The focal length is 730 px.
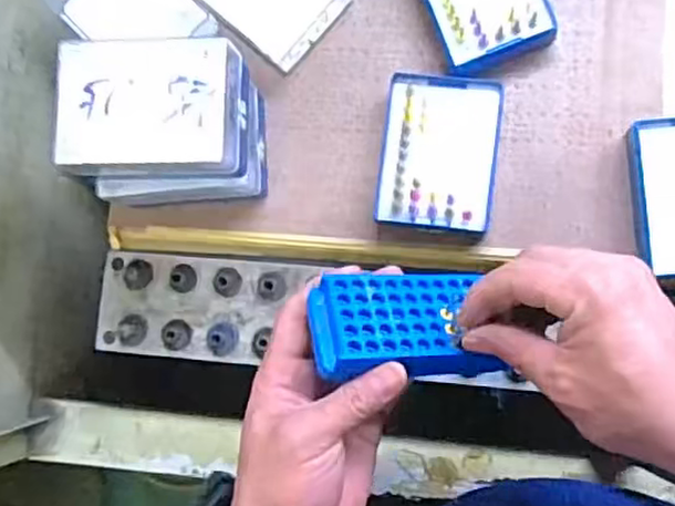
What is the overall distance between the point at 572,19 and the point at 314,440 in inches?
13.57

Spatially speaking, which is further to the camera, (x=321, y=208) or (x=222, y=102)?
(x=321, y=208)

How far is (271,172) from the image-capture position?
0.542 metres

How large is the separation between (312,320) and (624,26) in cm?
31.0

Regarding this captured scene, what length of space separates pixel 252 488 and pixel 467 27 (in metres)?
0.325

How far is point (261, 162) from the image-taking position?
529mm

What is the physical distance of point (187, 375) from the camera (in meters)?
0.913

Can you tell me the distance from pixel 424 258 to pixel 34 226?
1.088 ft

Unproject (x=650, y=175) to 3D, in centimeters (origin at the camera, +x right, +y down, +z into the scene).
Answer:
(20.7, -5.1, 46.4)

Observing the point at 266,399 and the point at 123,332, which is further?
the point at 123,332

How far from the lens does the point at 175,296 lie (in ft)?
1.841

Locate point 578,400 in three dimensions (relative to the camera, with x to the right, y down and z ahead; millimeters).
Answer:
(113, 69, 335)

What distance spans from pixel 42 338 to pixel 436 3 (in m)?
0.444

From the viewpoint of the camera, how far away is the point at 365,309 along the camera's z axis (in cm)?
40.1

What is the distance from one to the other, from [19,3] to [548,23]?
1.331 feet

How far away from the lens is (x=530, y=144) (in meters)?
0.507

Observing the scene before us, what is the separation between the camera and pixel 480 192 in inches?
19.12

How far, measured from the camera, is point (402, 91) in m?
0.498

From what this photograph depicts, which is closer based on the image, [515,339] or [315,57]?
[515,339]

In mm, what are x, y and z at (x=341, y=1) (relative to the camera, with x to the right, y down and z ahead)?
(4, -184, 526)

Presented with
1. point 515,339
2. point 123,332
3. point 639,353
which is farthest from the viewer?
point 123,332

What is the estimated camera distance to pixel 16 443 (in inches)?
24.62

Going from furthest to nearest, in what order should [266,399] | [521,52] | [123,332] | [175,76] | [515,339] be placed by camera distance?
[123,332]
[521,52]
[175,76]
[266,399]
[515,339]
